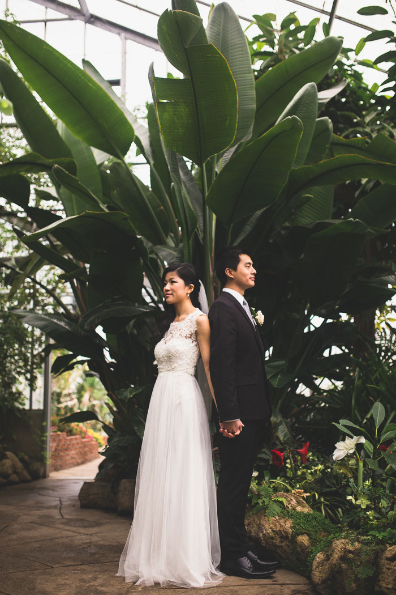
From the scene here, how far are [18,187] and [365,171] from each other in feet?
6.76

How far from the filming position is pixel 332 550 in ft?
6.46

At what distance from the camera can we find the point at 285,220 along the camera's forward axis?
3195mm

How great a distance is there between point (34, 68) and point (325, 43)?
1.62 meters

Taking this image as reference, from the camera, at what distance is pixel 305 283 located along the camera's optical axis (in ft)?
10.1

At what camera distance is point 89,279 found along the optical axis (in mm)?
3178

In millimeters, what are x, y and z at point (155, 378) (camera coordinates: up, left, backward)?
(-522, 273, -3381)

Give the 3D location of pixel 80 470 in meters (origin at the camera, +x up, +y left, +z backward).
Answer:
(-2.34, 1.60, -7.07)

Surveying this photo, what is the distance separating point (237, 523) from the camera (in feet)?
7.09

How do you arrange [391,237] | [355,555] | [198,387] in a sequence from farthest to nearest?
[391,237]
[198,387]
[355,555]

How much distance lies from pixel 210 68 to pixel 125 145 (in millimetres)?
923

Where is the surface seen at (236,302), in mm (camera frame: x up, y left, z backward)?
(-24, -168, -2303)

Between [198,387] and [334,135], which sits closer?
[198,387]

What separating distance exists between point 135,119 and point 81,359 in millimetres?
1925

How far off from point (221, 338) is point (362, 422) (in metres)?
0.96

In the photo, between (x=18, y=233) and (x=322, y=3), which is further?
(x=322, y=3)

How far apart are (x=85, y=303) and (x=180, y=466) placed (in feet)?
7.34

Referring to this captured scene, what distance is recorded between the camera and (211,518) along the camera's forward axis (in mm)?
2184

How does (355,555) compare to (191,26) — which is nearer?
(355,555)

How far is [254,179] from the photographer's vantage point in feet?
8.77

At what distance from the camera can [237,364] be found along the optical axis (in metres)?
2.24

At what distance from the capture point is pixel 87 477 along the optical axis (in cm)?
591

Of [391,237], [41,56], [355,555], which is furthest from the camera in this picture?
[391,237]
